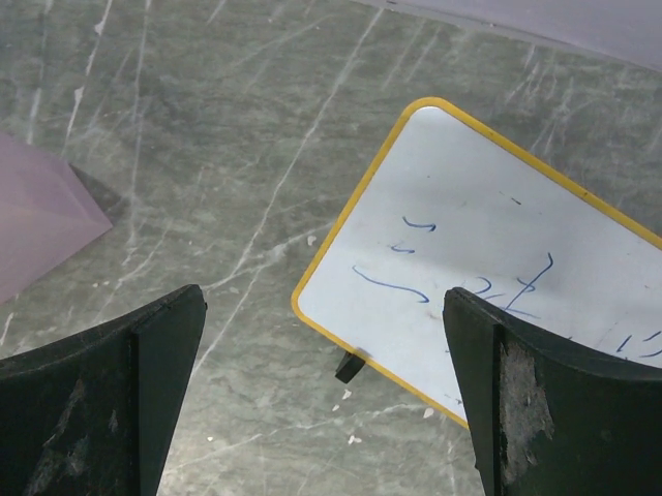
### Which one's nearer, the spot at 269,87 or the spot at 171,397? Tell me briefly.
The closer one is the spot at 171,397.

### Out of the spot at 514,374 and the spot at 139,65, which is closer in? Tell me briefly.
The spot at 514,374 is closer to the camera.

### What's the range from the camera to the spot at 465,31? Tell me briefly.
Around 16.4 inches.

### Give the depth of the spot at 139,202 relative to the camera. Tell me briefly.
It's about 15.4 inches away.

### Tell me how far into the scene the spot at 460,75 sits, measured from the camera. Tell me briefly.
Approximately 16.2 inches.

